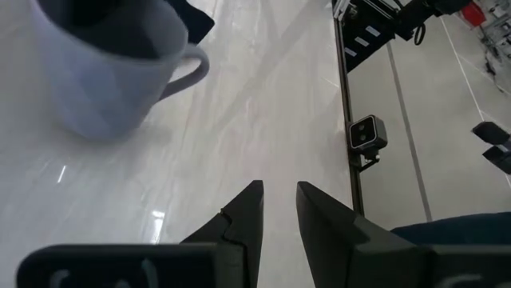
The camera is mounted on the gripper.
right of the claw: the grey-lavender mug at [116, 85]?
no
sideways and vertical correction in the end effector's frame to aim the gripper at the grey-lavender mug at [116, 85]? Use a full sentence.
It's 10.4 centimetres left and 3.6 centimetres up in the gripper's frame.
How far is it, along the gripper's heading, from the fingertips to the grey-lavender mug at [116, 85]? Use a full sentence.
The forward offset of the grey-lavender mug at [116, 85] from the gripper's fingertips along the gripper's pointing direction is 7.6 centimetres.
